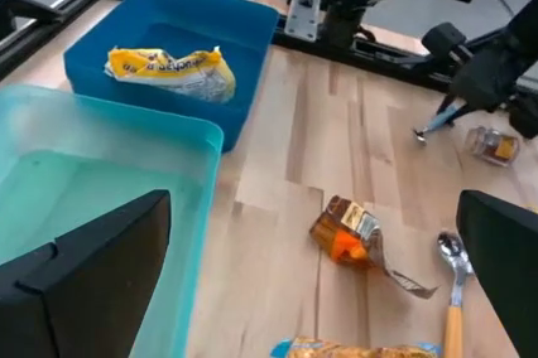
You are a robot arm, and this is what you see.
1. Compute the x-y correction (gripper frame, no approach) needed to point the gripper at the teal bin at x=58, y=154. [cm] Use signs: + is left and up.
(21.7, -9.1)
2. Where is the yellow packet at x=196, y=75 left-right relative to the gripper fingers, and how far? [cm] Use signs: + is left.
9.2
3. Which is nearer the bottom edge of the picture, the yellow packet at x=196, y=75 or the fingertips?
The fingertips
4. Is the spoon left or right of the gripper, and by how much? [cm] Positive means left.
-15.9
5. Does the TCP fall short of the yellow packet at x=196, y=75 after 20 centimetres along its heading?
Yes
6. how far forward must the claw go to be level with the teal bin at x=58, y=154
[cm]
25.2
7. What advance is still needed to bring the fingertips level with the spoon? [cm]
25.4
